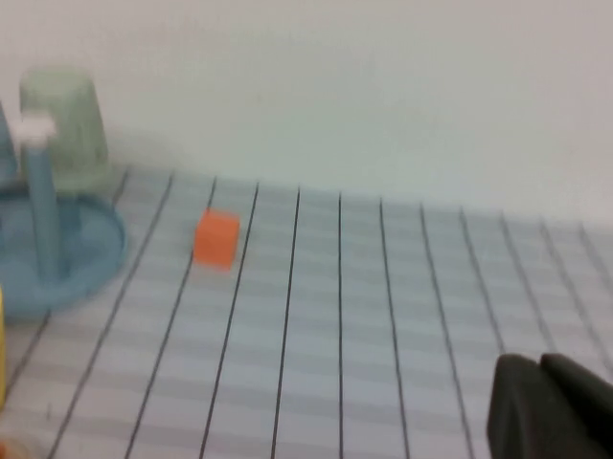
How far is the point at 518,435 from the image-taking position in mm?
90

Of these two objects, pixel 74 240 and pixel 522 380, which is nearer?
pixel 522 380

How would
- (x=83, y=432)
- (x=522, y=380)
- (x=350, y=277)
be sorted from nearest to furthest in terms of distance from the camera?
(x=522, y=380), (x=83, y=432), (x=350, y=277)

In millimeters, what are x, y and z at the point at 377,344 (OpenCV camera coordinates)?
(60, 83, 443)

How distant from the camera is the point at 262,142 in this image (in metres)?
0.568

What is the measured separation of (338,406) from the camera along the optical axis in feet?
1.290

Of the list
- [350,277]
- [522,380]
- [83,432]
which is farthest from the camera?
[350,277]

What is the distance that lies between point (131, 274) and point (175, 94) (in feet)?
0.598

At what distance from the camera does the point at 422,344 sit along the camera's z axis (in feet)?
1.475

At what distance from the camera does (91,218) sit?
504 millimetres

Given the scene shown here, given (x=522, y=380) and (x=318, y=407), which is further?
(x=318, y=407)

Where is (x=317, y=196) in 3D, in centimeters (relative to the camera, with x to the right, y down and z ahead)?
(1.9, -4.0, 58.7)

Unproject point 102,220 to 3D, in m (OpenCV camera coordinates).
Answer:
(-0.170, -0.014, 0.504)

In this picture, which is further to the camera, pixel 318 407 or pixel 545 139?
pixel 545 139

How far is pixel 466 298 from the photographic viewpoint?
1.640 ft

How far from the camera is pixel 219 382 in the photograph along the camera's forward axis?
0.395m

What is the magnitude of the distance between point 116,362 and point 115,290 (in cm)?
7.1

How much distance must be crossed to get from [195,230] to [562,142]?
365 mm

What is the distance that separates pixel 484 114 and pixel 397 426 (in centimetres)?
31.2

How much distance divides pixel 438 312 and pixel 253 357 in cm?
16.4

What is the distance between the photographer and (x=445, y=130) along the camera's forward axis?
561 mm

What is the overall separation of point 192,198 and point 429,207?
242 mm

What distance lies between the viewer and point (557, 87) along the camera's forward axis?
534 millimetres
